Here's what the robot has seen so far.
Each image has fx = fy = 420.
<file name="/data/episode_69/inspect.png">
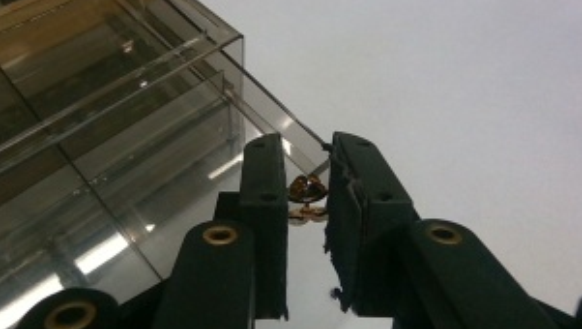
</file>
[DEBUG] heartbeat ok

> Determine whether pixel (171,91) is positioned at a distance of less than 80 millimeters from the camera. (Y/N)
N
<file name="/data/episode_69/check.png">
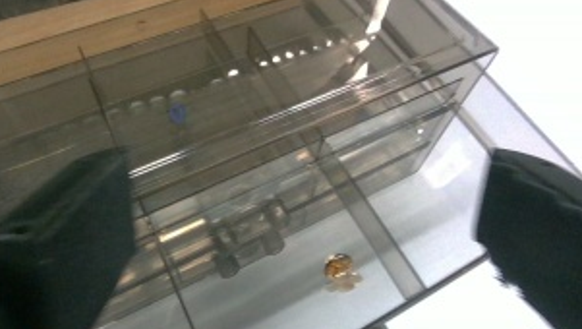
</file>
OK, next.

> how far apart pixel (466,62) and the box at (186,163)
118 millimeters
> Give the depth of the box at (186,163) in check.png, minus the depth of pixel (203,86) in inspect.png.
-41 millimeters
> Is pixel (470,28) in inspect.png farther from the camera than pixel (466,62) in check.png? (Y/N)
Y
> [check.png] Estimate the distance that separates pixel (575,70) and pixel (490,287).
197 millimeters
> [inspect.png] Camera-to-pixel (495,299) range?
59 millimeters
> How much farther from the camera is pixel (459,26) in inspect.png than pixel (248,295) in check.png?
127 millimeters
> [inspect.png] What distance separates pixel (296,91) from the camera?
296 millimeters
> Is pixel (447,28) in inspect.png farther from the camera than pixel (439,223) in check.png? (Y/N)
Y
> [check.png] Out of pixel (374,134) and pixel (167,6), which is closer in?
pixel (374,134)
